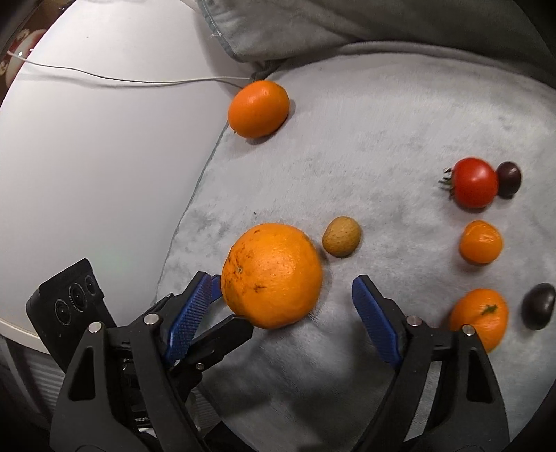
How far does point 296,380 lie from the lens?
0.124 m

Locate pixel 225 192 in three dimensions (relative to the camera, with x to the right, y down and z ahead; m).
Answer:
(-0.066, -0.033, 0.253)

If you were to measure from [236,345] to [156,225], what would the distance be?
251 mm

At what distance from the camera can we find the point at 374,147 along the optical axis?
0.505 feet

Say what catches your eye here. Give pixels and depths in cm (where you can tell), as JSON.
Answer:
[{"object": "red tomato", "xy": [473, 182]}, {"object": "small tan fruit", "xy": [341, 240], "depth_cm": 13.1}, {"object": "dark grape", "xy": [508, 177]}]

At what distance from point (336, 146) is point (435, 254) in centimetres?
12.1

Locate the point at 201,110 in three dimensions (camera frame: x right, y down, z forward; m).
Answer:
(-0.123, -0.171, 0.289)

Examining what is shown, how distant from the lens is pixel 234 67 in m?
0.296

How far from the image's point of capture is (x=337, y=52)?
21.4cm

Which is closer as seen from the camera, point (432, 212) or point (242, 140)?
point (432, 212)

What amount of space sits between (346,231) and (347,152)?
75 millimetres

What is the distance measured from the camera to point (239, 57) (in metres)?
0.241

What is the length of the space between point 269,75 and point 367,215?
289 millimetres

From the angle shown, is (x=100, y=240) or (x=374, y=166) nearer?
(x=374, y=166)

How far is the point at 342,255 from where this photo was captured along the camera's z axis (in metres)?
0.137

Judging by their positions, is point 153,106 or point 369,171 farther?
point 153,106

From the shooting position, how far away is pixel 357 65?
0.192 meters

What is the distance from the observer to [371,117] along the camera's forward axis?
0.163 metres
